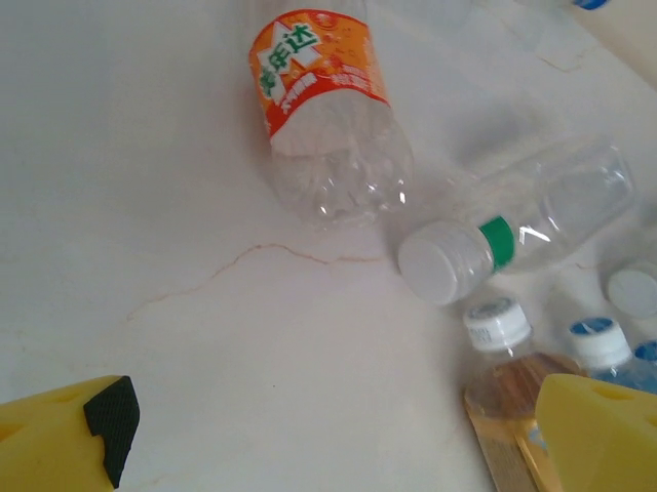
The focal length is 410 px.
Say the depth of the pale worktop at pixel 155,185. About 17.1 cm
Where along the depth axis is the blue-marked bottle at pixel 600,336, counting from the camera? About 24.0 cm
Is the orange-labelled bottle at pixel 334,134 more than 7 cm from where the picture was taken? Yes
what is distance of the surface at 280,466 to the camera About 17.8 cm
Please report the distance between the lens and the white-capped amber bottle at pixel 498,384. About 20.4 cm
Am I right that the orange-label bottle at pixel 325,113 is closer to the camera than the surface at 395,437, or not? Yes
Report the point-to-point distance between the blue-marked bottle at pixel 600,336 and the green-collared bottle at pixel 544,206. About 9.6 cm
